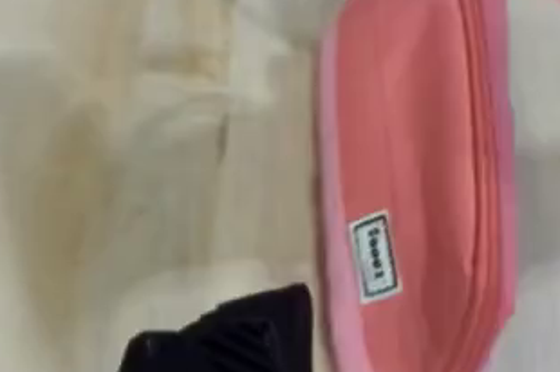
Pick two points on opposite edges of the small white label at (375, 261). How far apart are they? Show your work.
Real size ≈ 3.8 cm
Edge pixels: (367, 217), (382, 299)
Size in the image = √((382 − 367)² + (299 − 217)²) = 83 px
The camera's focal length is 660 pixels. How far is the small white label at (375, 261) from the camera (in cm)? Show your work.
Distance from the camera = focal length × real size ÷ size in the image = 660 × 3.8 ÷ 83 = 30.2 cm
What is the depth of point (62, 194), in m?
0.30
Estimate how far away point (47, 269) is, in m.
0.29
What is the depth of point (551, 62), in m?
0.41
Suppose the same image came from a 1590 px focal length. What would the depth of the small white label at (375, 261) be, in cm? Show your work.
Distance from the camera = focal length × real size ÷ size in the image = 1590 × 3.8 ÷ 83 = 72.8 cm
